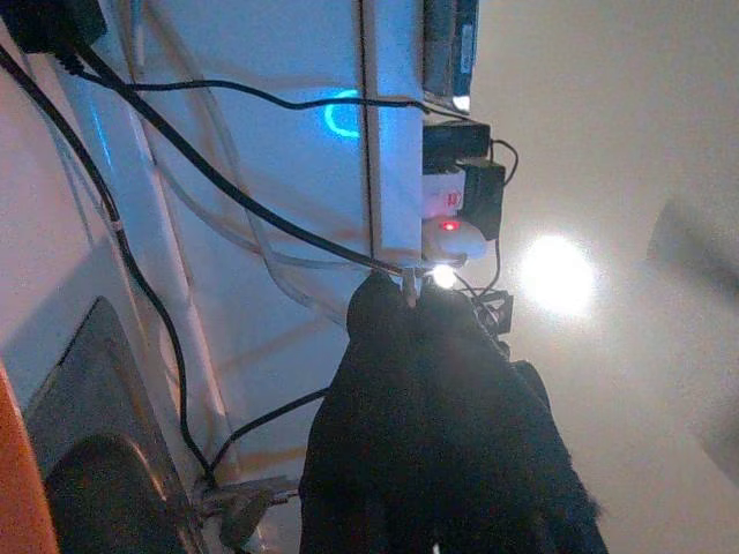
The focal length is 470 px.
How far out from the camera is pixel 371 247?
0.418m

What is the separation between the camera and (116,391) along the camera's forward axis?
0.316 m

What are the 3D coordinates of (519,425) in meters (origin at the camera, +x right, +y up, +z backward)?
(0.019, -0.019, -0.061)

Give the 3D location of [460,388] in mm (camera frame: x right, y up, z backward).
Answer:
(12, -15, -66)

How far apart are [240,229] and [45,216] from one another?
15.4 centimetres

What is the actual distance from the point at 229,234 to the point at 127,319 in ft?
0.332

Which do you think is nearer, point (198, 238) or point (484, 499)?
point (484, 499)

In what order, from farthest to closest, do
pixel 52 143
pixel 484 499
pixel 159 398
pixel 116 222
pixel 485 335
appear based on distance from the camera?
pixel 159 398 > pixel 116 222 > pixel 52 143 > pixel 485 335 > pixel 484 499

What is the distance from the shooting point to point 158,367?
0.407 metres

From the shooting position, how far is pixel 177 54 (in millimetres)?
307

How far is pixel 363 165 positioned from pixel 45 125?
21.1 cm

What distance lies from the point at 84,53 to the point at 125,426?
0.244 metres

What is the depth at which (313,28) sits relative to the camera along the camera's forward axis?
319 mm

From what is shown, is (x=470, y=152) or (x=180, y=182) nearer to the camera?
(x=180, y=182)

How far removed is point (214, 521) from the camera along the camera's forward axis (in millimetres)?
517

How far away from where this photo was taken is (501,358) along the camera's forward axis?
7.1 cm

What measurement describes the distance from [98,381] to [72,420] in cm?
3.6

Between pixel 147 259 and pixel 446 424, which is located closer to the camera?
pixel 446 424

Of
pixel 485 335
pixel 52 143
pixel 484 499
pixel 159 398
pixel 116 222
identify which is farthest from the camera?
pixel 159 398

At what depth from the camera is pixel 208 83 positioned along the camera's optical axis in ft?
1.028

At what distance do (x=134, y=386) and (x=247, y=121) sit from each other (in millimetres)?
211

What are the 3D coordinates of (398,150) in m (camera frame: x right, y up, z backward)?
(0.019, 0.101, -0.362)

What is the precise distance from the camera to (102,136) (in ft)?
1.046
